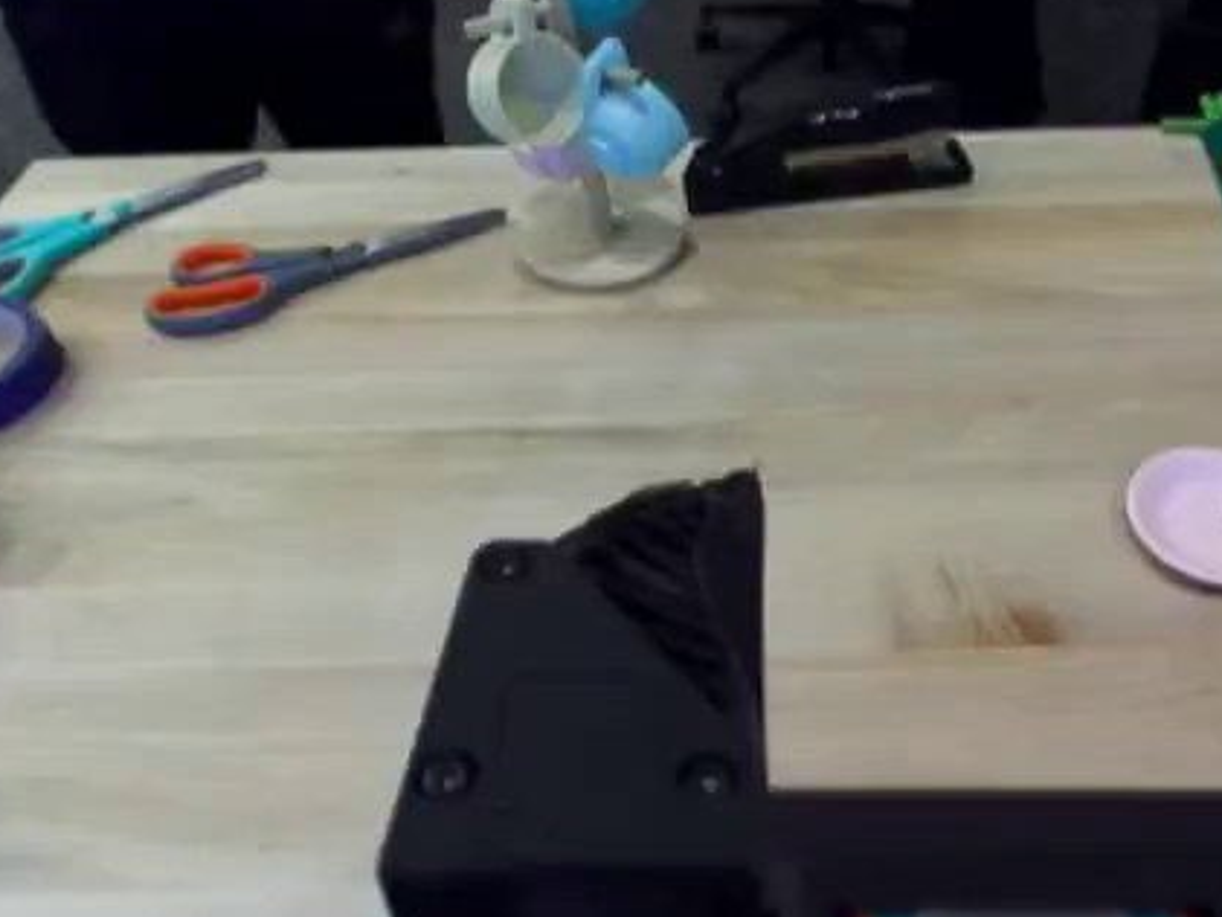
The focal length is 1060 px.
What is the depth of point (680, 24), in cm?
255.5
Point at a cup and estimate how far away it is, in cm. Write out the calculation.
Location: (637, 132)
Opposite edges: (584, 75), (663, 167)
Size in the image = sqrt((663 - 584)^2 + (167 - 75)^2) = 121 px
True size: about 6.1 cm
Depth = focal length * true size / size in the image = 1060 * 6.1 / 121 = 53.4 cm
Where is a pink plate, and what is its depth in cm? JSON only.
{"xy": [1179, 497], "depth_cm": 49.2}
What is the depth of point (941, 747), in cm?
41.7
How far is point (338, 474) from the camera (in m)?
0.520
